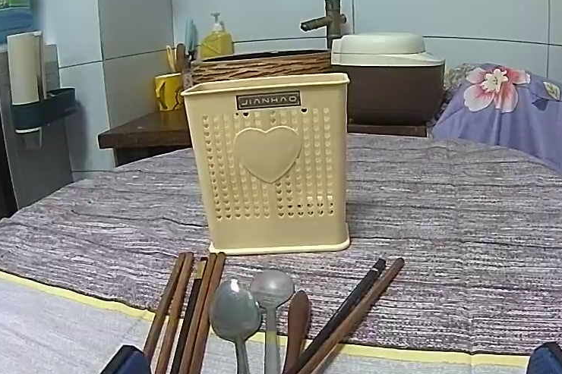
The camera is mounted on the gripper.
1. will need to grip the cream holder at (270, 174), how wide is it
About 0.129 meters.
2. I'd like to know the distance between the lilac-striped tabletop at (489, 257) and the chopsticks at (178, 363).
About 0.273 meters.
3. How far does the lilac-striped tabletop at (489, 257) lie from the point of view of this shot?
About 0.400 meters.
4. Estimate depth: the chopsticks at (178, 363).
About 0.281 meters.
